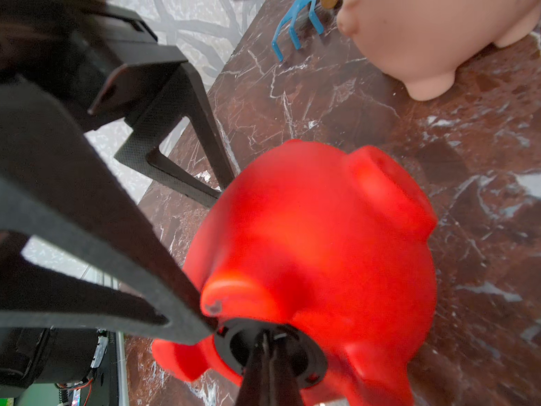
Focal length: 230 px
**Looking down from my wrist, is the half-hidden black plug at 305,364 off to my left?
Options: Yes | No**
No

